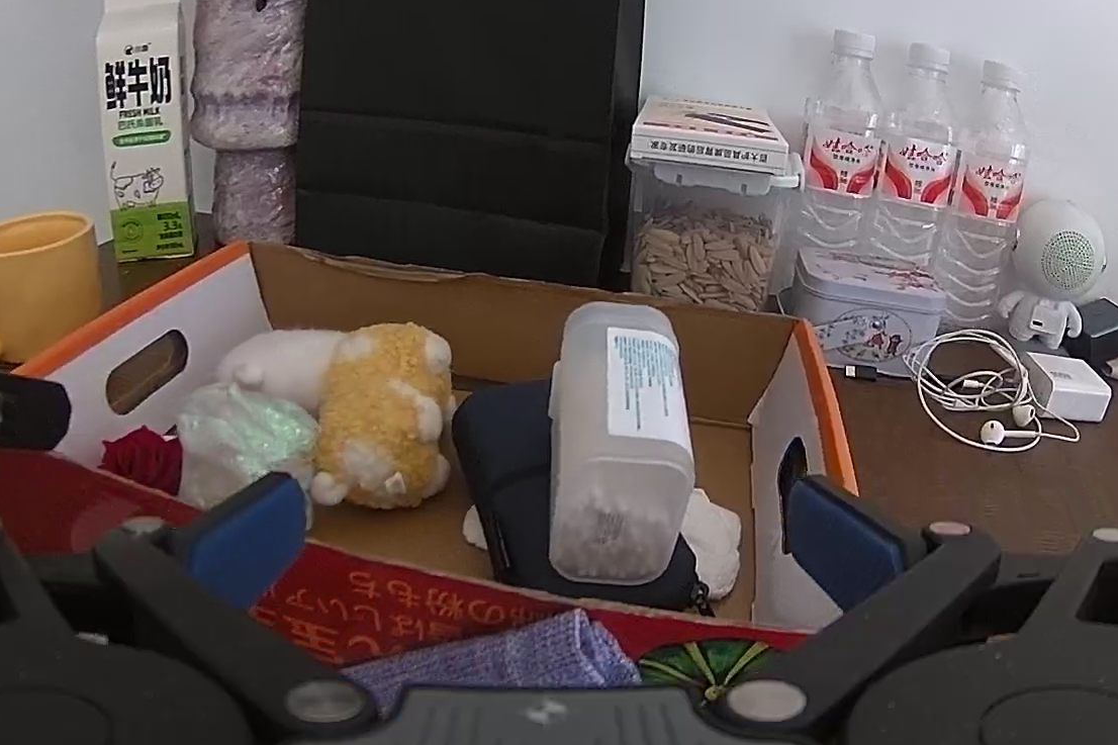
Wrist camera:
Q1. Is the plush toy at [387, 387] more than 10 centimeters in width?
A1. no

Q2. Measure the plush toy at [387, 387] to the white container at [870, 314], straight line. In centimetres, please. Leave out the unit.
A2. 32.9

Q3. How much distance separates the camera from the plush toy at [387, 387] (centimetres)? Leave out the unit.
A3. 31.6

